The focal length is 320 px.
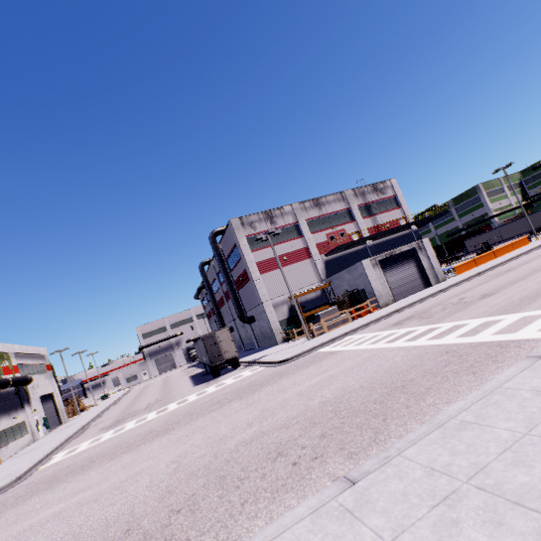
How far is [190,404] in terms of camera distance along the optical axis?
63.7 feet

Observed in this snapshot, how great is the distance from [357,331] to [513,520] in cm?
2003

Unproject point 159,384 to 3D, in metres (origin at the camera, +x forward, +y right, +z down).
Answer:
(49.12, -17.52, 18.14)

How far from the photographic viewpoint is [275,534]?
4189 millimetres

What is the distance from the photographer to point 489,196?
77.4 meters

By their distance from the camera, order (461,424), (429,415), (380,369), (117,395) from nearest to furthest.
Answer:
1. (461,424)
2. (429,415)
3. (380,369)
4. (117,395)

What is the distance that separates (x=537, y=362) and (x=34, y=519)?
14.3 meters

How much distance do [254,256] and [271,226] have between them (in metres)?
4.36

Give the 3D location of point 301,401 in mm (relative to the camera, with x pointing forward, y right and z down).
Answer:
(10995, 1089, 4673)

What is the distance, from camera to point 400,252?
3212 cm

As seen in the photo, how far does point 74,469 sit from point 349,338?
16369 millimetres

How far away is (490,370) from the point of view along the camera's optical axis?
7.54m

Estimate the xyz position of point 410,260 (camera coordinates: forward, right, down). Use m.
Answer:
(32.68, 14.36, -0.90)

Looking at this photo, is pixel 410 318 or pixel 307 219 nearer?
pixel 410 318

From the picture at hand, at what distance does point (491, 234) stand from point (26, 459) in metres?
74.7

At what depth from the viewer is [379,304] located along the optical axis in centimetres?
2953

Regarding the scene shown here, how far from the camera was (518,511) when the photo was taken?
3.18m

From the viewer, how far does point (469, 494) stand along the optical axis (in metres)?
3.65

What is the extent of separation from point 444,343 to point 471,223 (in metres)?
82.0

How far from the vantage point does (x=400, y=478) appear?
4.40 metres

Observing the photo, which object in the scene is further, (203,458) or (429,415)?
(203,458)

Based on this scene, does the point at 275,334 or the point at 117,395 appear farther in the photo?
the point at 117,395

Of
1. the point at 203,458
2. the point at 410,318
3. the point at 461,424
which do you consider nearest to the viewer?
the point at 461,424
